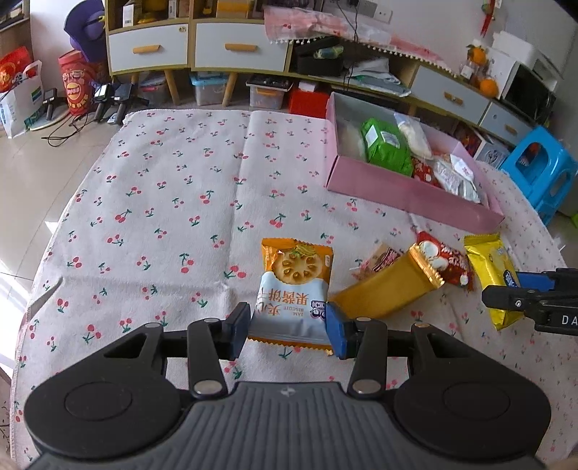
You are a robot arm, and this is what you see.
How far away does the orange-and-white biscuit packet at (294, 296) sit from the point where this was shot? 153 mm
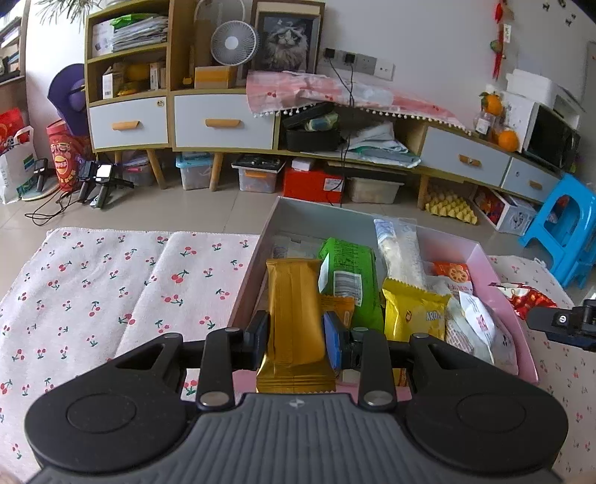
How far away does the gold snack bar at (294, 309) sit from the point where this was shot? 155 mm
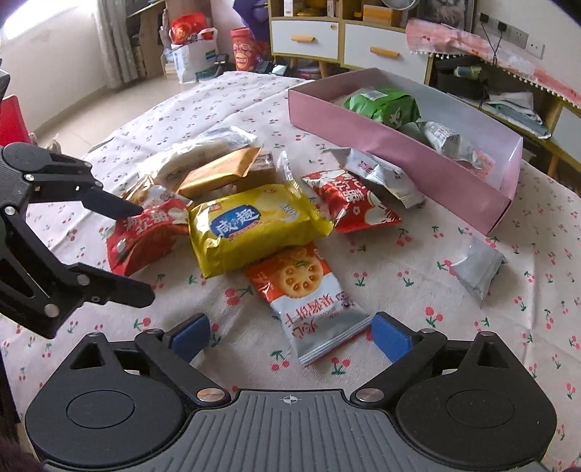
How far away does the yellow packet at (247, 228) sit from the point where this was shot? 170 mm
